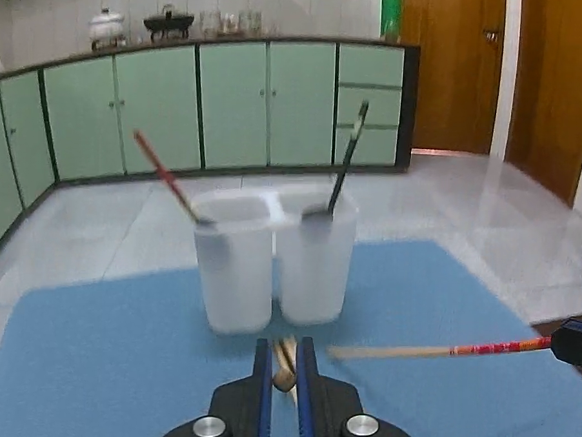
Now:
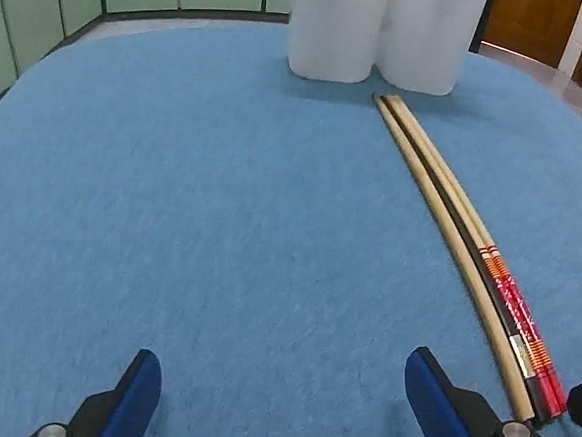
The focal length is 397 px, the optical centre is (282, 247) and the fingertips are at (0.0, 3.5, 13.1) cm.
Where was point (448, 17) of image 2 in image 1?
[323, 265]
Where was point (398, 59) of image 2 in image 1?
[291, 303]
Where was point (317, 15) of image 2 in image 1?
[218, 287]
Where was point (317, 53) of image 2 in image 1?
[226, 312]
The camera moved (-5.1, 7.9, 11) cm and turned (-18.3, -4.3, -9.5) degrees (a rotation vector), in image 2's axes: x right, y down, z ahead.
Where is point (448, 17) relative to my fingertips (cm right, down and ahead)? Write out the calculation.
Same point in image 1: (323, 265)
Lens distortion: too large to triangulate
Depth by eye ≈ 23.4 cm
Right of the camera ≈ 12.1 cm
Down from the camera ≈ -16.6 cm
From the fingertips = (right, down, depth) - fingertips = (12.1, -16.6, 23.4) - (0.0, 3.5, 13.1) = (12.1, -20.1, 10.3) cm
Between the fingers? no
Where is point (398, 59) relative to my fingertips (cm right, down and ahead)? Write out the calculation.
Same point in image 1: (291, 303)
Lens distortion: too large to triangulate
Depth by eye ≈ 27.4 cm
Right of the camera ≈ 9.0 cm
Down from the camera ≈ -14.5 cm
From the fingertips = (right, down, depth) - fingertips = (9.0, -14.5, 27.4) - (0.0, 3.5, 13.1) = (9.0, -18.0, 14.3) cm
Between the fingers? no
